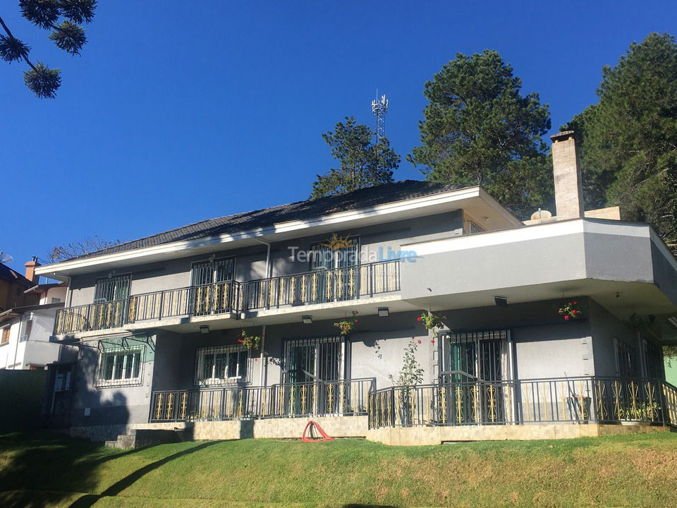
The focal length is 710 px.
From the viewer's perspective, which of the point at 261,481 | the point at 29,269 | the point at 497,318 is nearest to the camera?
the point at 261,481

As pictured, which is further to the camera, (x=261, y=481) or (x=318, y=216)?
(x=318, y=216)

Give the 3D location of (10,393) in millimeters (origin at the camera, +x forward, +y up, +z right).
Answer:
(27557, -5333, -12564)

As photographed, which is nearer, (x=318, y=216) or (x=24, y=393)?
(x=318, y=216)

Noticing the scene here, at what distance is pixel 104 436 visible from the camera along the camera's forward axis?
2212 centimetres

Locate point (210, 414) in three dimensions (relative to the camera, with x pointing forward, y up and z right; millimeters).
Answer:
(20818, -4674, -3725)

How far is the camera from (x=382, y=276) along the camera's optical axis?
1856 cm

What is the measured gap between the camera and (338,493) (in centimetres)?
1266

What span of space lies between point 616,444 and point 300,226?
35.1ft

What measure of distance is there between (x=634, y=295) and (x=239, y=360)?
1145 cm

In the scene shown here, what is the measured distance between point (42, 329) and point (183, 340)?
14689 millimetres

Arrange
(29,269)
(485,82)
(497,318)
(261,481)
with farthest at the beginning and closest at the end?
1. (29,269)
2. (485,82)
3. (497,318)
4. (261,481)

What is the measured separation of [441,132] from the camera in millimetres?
41924

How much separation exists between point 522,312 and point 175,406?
10.8 metres

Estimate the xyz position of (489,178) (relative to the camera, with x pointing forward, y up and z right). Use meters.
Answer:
(40.24, 4.27, 8.57)

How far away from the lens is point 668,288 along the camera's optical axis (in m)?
16.4

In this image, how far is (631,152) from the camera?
37.4 metres

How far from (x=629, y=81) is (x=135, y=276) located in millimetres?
29088

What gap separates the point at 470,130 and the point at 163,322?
25.0 metres

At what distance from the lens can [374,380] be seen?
1812 cm

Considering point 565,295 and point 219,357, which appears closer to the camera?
point 565,295

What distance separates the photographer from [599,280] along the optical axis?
14805 mm

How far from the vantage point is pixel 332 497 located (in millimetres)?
12538
